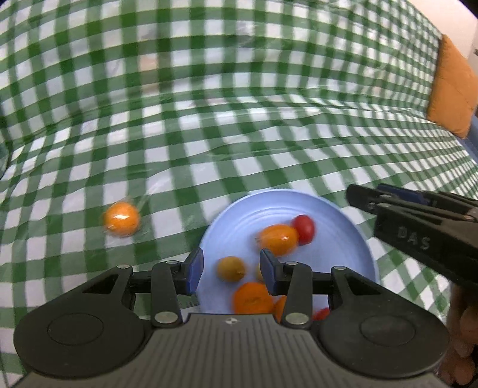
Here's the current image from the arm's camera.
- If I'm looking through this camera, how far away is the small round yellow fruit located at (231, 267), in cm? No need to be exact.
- 20 cm.
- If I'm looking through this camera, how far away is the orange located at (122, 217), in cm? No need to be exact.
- 21 cm.
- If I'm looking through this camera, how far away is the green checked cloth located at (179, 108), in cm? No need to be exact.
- 37 cm.
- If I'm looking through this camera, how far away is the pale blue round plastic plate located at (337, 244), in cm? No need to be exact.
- 25 cm.
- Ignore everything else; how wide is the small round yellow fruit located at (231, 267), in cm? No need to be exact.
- roughly 3 cm
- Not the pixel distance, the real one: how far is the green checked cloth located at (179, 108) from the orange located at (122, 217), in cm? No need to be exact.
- Around 24 cm.
